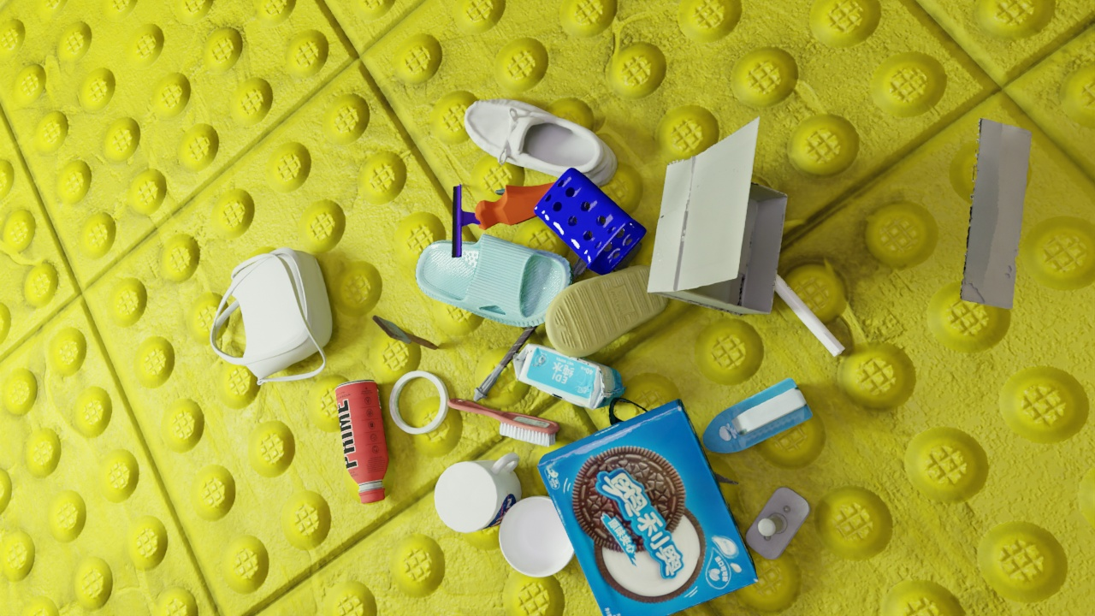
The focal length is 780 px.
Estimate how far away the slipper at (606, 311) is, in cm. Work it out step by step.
Opposite edges: (547, 336), (649, 274)
Physical size across the line of sight ≈ 16.0 cm
Size in the image = sqrt((649 - 547)^2 + (336 - 274)^2) = 119 px
Distance from the camera = focal length * physical size / size in the image = 780 * 16.0 / 119 = 104.9 cm
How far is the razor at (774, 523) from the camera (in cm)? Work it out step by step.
Opposite edges: (798, 493), (757, 553)
Physical size across the line of sight ≈ 8.6 cm
Size in the image = sqrt((798 - 757)^2 + (553 - 493)^2) = 73 px
Distance from the camera = focal length * physical size / size in the image = 780 * 8.6 / 73 = 91.9 cm
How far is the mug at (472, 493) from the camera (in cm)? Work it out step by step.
Opposite edges: (434, 492), (521, 492)
Physical size across the line of sight ≈ 12.0 cm
Size in the image = 521 - 434 = 87 px
Distance from the camera = focal length * physical size / size in the image = 780 * 12.0 / 87 = 107.6 cm
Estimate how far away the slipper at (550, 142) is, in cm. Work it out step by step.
Opposite edges: (464, 120), (616, 160)
Physical size across the line of sight ≈ 22.8 cm
Size in the image = sqrt((616 - 464)^2 + (160 - 120)^2) = 157 px
Distance from the camera = focal length * physical size / size in the image = 780 * 22.8 / 157 = 113.3 cm
